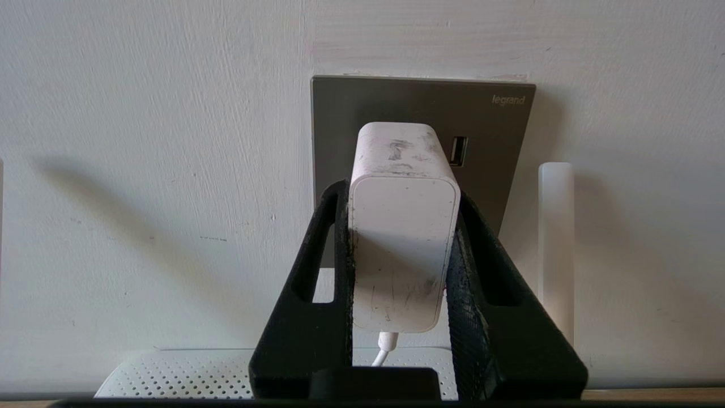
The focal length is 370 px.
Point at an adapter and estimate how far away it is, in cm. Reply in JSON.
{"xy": [404, 238], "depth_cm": 10.3}
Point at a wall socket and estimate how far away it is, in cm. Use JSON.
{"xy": [498, 130], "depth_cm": 14.8}
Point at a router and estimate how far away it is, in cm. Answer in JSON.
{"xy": [187, 370], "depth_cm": 20.8}
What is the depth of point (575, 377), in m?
0.065
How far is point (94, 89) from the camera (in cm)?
14.7
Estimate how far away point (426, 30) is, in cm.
13.7
